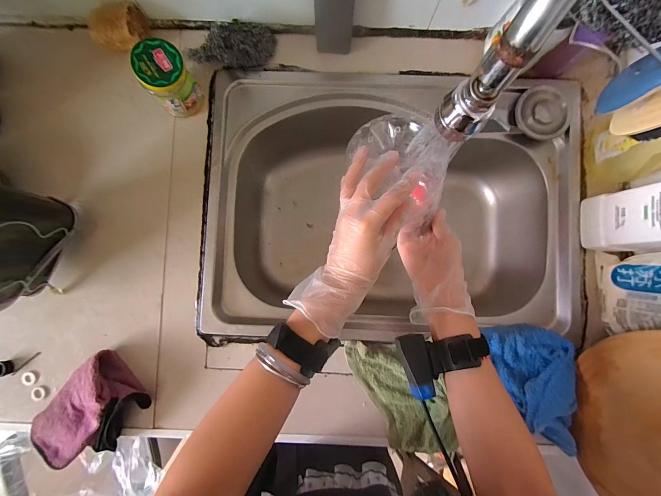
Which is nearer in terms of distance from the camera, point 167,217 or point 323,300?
point 323,300

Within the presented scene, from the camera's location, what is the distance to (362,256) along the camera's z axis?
299mm

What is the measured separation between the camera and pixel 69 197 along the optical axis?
0.49 metres

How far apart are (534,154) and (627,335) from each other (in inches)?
11.38

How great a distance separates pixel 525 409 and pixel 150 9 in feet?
2.73

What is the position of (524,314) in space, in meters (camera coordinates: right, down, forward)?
(0.313, 0.108, 0.498)

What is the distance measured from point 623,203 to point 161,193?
661 millimetres

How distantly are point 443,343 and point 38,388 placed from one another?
0.59 meters

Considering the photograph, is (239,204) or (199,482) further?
(239,204)

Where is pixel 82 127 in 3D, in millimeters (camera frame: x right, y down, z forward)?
(-423, -205, 524)

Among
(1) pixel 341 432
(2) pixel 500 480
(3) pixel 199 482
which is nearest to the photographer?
(3) pixel 199 482

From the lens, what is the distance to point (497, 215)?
61.2 cm

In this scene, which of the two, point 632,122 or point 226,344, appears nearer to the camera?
point 632,122

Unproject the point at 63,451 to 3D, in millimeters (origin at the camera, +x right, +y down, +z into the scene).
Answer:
(-380, 289, 438)

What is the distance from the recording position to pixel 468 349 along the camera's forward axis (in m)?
0.34

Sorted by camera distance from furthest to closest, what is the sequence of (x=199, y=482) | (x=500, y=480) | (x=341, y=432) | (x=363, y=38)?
(x=363, y=38) → (x=341, y=432) → (x=500, y=480) → (x=199, y=482)

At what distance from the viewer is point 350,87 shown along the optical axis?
497mm

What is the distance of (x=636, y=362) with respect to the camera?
377mm

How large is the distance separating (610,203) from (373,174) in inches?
14.33

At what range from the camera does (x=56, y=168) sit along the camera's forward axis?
1.707 feet

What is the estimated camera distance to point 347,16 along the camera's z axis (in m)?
0.44

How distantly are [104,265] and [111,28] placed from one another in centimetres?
36.0

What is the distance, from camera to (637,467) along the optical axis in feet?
1.22
